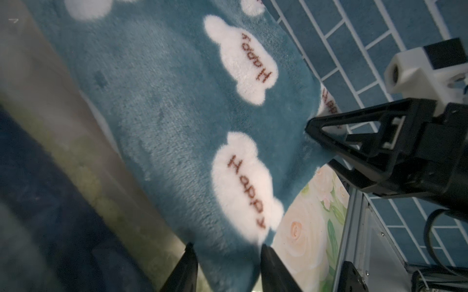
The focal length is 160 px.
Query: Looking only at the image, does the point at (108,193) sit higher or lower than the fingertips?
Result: higher
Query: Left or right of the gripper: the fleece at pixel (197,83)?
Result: left
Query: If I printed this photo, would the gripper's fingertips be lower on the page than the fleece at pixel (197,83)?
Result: yes
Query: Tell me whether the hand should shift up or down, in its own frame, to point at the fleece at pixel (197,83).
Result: up
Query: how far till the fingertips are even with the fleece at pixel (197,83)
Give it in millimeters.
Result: 50
